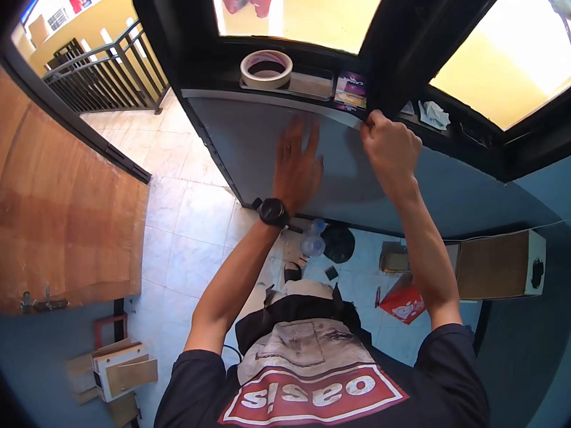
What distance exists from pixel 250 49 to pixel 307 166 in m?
0.262

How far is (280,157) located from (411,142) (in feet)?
0.780

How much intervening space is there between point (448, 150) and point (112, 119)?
2.606m

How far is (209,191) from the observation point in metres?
1.505

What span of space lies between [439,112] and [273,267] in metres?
1.250

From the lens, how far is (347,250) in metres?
1.364

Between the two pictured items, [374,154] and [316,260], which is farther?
[316,260]

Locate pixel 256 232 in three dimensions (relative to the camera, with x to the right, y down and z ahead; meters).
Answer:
(-0.052, 0.033, 0.384)

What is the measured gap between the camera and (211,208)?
1477 millimetres

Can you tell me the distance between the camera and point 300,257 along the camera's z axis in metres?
1.406

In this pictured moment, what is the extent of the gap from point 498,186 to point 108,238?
1.798 meters

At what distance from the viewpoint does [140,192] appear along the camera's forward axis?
4.346ft

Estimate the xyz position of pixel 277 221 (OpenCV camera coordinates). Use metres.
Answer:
(-0.014, 0.013, 0.394)

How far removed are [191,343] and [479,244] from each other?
1399 mm

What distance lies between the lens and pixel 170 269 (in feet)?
4.447

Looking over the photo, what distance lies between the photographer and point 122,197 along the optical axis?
1119 millimetres

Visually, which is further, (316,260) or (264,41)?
(316,260)

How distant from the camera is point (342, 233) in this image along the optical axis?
1.394m

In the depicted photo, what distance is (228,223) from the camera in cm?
146.6

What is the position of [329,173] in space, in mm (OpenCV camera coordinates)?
(137, -129, 679)
